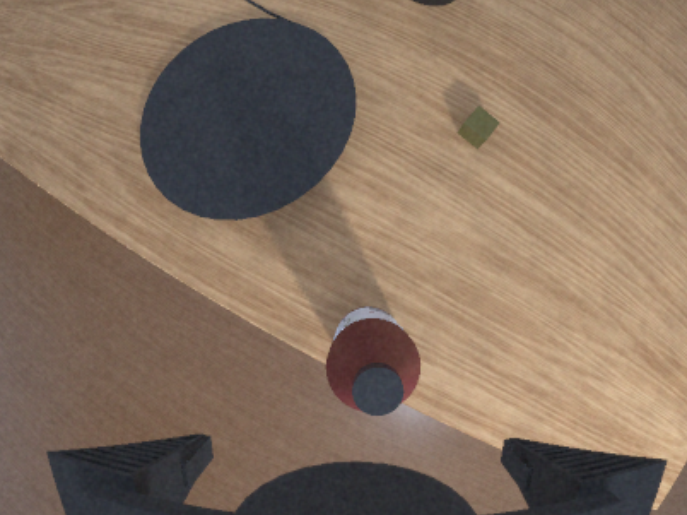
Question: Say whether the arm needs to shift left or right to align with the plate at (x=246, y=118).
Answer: Left.

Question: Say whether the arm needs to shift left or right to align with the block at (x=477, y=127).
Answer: Right.

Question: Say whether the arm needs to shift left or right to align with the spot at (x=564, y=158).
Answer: Right.

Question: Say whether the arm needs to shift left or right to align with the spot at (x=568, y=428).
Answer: Right.

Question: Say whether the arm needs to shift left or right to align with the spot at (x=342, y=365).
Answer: Left.

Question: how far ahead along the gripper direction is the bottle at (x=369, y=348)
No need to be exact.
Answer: 12 cm.

